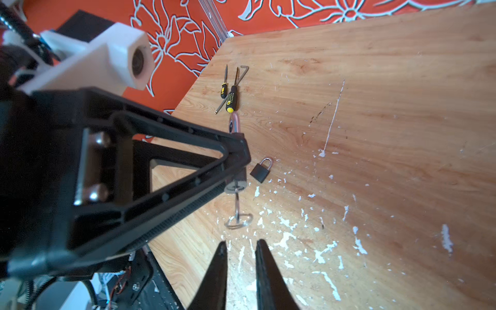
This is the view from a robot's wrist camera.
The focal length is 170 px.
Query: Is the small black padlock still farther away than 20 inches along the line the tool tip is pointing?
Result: No.
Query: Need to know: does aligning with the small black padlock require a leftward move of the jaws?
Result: No.
